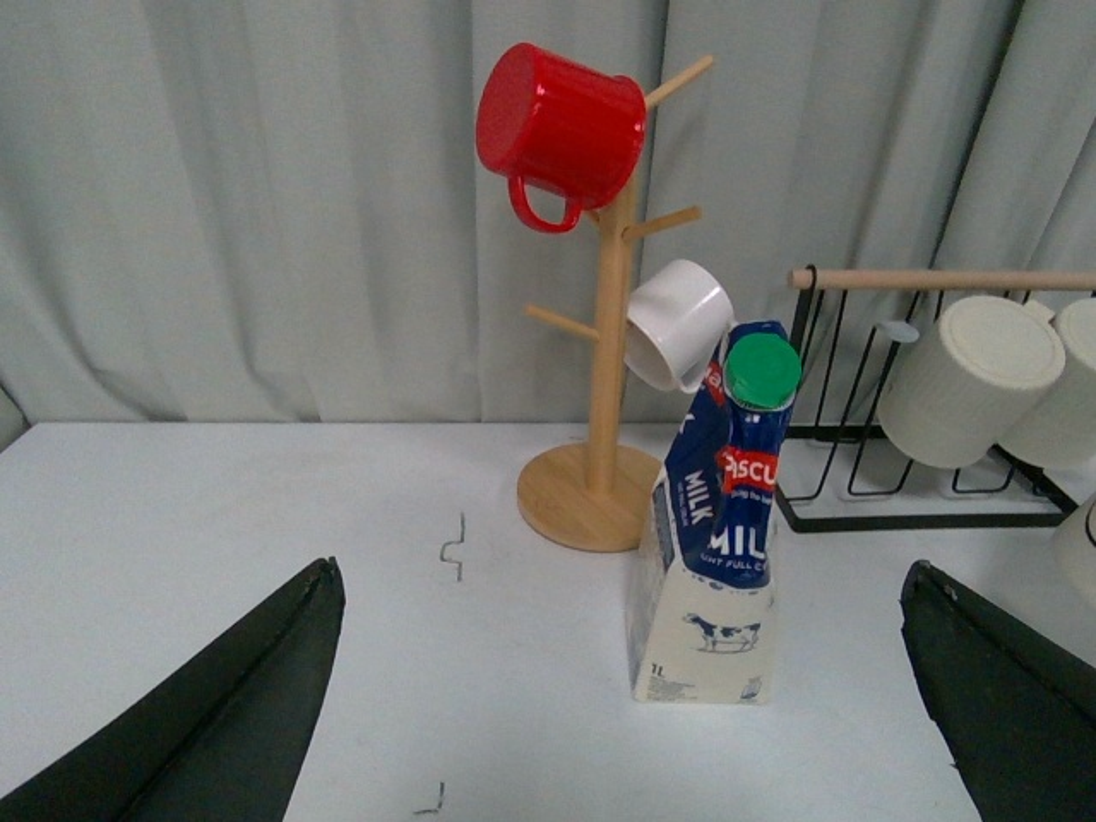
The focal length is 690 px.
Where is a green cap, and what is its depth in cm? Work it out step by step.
Location: (762, 372)
Opposite edges: (725, 370), (800, 370)
Apparent span = 800 − 725 = 75 px
Physical span ≈ 3.0 cm
Depth = focal length × physical span ÷ apparent span = 690 × 3.0 ÷ 75 = 27.6 cm
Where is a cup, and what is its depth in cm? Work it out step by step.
Location: (560, 127)
Opposite edges: (527, 222), (581, 65)
Apparent span = √((581 − 527)² + (222 − 65)²) = 166 px
Physical span ≈ 8.2 cm
Depth = focal length × physical span ÷ apparent span = 690 × 8.2 ÷ 166 = 34.1 cm
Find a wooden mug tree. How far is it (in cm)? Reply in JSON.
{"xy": [584, 492], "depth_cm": 51.6}
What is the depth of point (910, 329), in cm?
42.2
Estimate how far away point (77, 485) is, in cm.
53.7
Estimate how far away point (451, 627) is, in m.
0.42
